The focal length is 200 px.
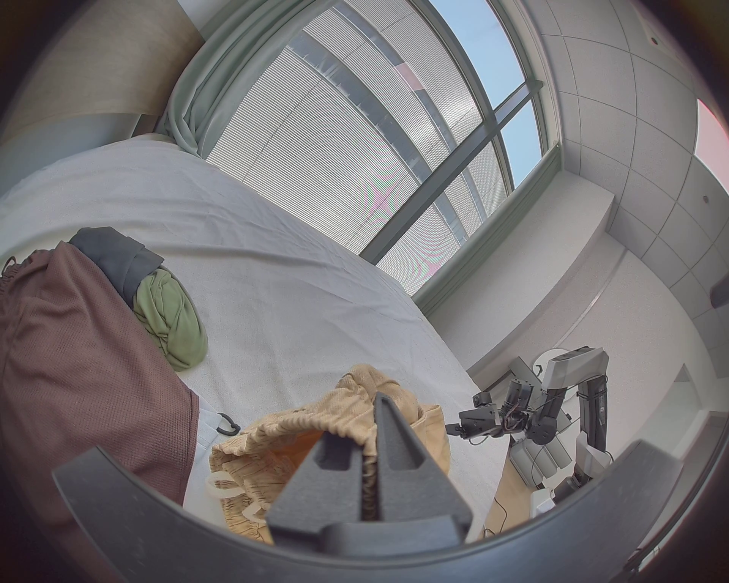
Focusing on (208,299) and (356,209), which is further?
(356,209)

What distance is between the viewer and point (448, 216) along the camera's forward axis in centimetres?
157.9

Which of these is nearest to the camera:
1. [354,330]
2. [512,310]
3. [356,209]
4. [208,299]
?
[208,299]

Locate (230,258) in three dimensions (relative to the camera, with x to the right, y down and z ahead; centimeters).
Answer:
(-29.4, -7.4, 38.3)

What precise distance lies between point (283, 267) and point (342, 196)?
0.893 m

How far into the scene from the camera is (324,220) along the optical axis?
1271mm

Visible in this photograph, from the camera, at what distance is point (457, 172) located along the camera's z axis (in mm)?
1285

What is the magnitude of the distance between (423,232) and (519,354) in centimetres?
190.3

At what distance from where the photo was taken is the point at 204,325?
0.242 meters

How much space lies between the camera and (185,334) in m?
0.187

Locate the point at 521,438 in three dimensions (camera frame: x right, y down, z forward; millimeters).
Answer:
(1897, 1761, 1597)

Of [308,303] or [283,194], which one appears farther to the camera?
[283,194]

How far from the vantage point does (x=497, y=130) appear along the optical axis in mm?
1133

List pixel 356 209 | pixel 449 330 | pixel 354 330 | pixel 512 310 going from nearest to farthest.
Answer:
pixel 354 330 < pixel 356 209 < pixel 512 310 < pixel 449 330

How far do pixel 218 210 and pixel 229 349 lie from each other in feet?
1.505

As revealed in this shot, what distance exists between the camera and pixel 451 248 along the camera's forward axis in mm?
1834

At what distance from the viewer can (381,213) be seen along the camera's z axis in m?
1.422

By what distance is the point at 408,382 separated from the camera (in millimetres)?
532

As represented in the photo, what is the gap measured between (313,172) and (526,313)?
2170mm

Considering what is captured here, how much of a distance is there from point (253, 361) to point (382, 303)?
28.10 inches

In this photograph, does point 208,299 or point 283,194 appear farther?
point 283,194

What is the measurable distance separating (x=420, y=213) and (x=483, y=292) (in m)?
1.166

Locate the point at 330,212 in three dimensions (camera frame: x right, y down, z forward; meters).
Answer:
(-0.220, -0.527, 1.249)
